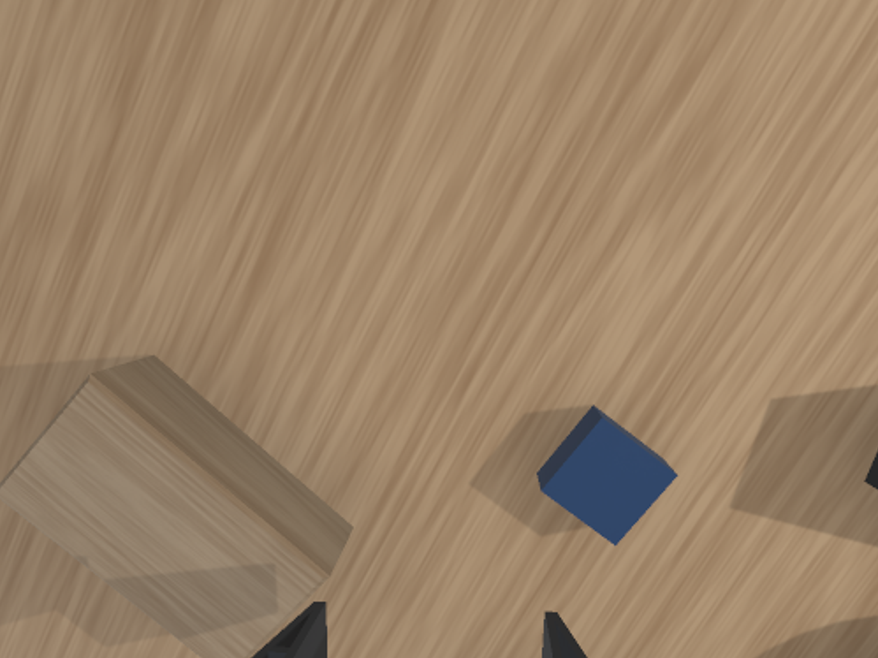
how far forward along the gripper's pointing direction is the block at x=176, y=511 relative to the finger tips
Reply in plain English.
About 46 millimeters, forward only.
what is distance of the block at x=604, y=475 to the camera
Reply in plain English.
200 millimeters, roughly.
tool tip to the spot at x=600, y=76, in tool frame
Reply in plain English.
44 millimeters to the right, 132 millimeters up and 85 millimeters forward.
which way to nudge the arm for the block at x=176, y=511, left or right
Reply in plain English.
My answer: left.
Looking at the image, how far left or right of the fingertips is the block at x=604, y=475? Reply in plain English.
Looks like 47 millimeters to the right.
Determine the vertical component, in the gripper camera image, of the block at x=176, y=511's offset from the gripper's pointing line. Reply in plain English.
Around 9 millimeters up, I think.
